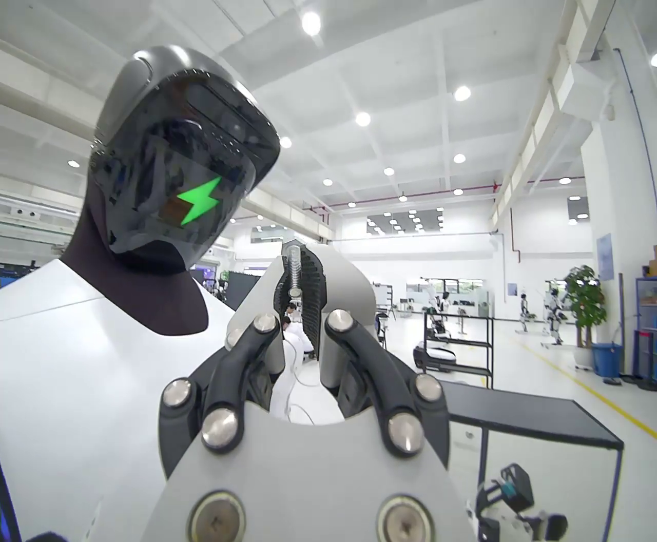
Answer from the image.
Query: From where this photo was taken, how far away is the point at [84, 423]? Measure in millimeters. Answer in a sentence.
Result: In this image, the depth of the point at [84, 423] is roughly 157 millimeters.
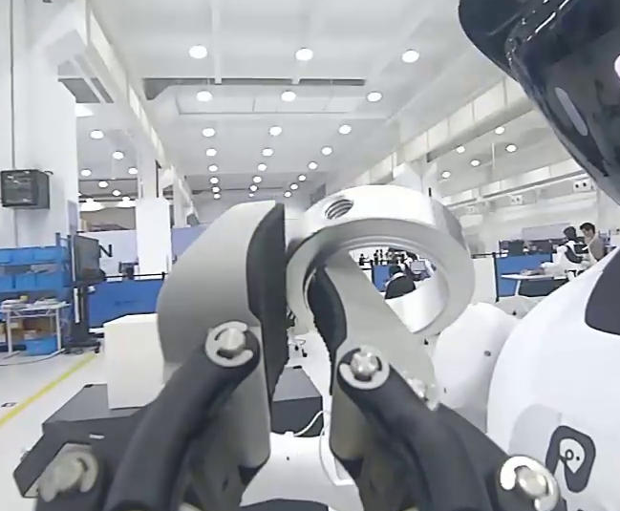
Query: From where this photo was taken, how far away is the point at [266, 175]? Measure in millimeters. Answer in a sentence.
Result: In this image, the depth of the point at [266, 175] is roughly 8528 millimeters.
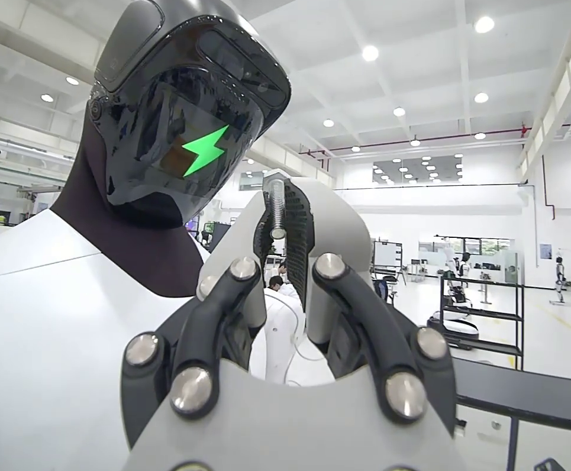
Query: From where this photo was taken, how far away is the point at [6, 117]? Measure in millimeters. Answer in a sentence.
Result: In this image, the depth of the point at [6, 117] is roughly 5459 millimeters.
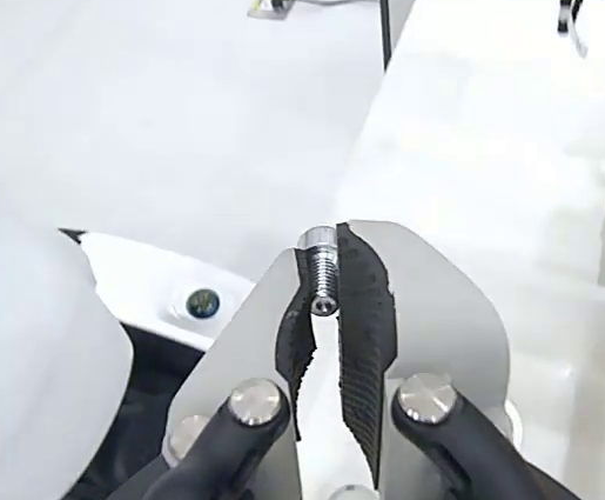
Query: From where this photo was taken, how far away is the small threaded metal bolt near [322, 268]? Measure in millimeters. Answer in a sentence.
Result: In this image, the depth of the small threaded metal bolt near [322, 268] is roughly 125 millimeters.
